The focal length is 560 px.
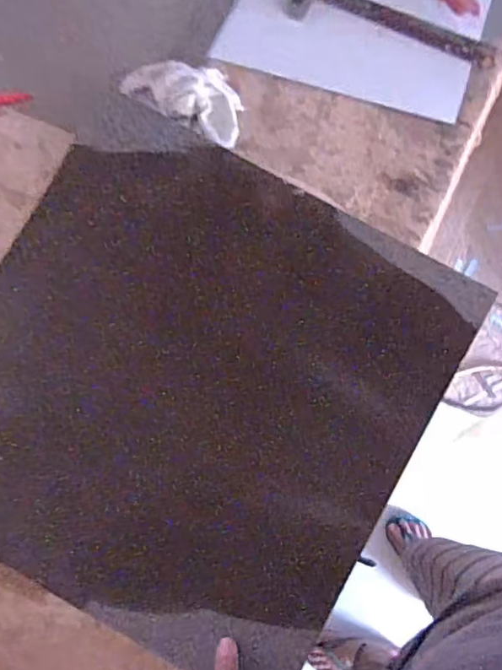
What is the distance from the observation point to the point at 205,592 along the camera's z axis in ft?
1.786

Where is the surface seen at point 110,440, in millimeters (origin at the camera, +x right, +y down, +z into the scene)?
(-143, 113, 601)

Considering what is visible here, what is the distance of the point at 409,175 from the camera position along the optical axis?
747 millimetres

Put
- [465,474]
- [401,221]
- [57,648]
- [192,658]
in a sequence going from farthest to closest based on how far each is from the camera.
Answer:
[465,474]
[401,221]
[57,648]
[192,658]

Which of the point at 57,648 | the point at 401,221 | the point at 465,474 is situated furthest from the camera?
the point at 465,474

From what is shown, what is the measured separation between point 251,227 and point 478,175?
1.048 meters

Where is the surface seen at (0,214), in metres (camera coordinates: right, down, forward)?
(-0.300, -0.135, 0.785)

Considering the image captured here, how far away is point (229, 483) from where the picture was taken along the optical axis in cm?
58.6

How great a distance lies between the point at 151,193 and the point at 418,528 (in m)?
0.999

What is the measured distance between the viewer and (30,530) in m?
0.610

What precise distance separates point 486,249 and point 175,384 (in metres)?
1.179

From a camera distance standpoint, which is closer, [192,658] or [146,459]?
[192,658]

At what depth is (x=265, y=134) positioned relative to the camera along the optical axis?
78.9 cm

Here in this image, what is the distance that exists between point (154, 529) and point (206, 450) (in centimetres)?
9.8

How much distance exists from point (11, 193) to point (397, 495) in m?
1.124

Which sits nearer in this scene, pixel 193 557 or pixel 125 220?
pixel 193 557

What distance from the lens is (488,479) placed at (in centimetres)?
138.7

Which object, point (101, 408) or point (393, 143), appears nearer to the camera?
point (101, 408)

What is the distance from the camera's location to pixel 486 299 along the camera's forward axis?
0.627m

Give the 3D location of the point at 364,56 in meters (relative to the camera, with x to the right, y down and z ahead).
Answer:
(0.155, -0.352, 0.815)

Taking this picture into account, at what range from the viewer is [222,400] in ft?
2.011

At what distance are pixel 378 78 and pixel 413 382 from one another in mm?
426

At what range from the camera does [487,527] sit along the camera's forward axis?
137.3cm
